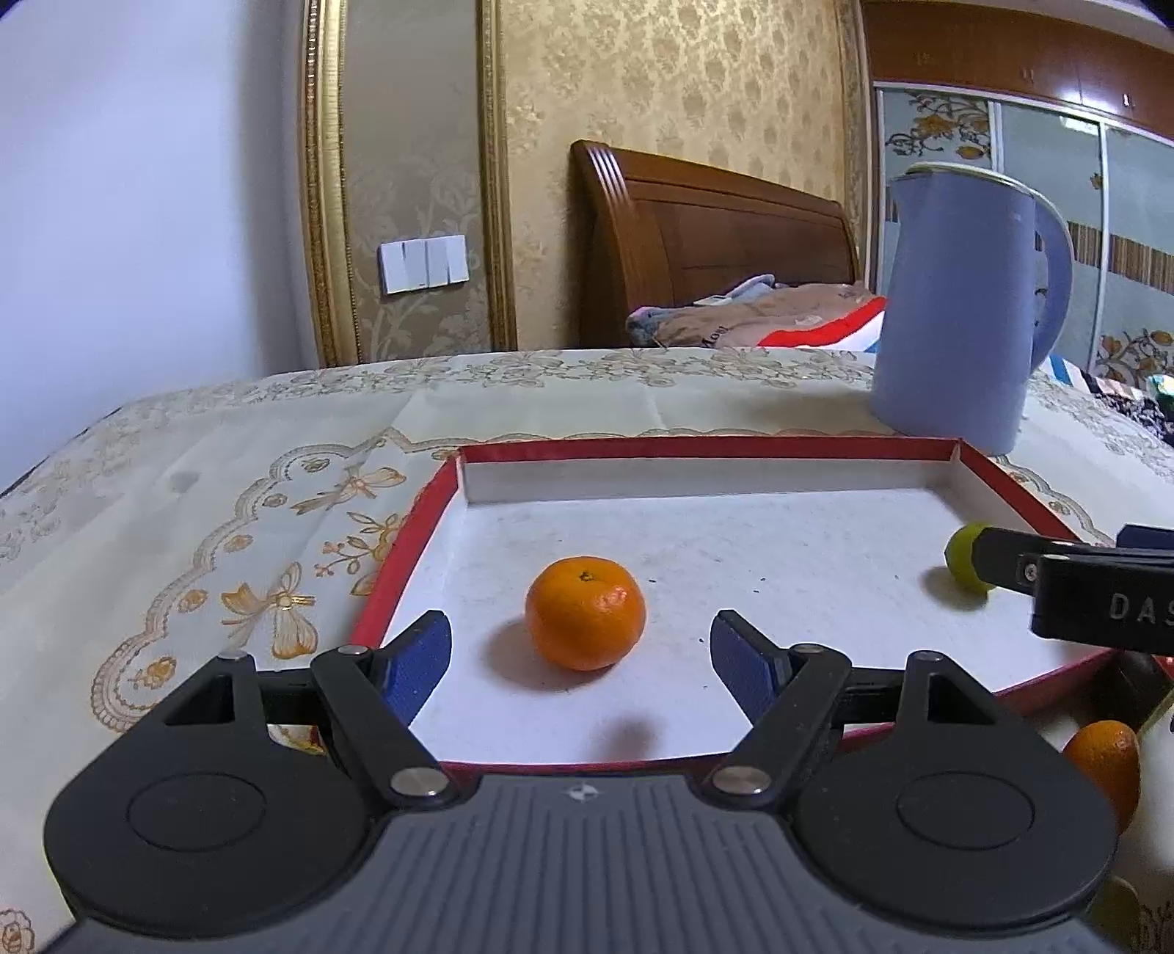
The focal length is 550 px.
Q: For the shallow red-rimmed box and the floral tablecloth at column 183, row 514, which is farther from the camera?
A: the floral tablecloth
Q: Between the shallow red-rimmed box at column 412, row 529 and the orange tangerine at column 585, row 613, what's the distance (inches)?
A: 4 inches
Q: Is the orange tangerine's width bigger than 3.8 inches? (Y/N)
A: N
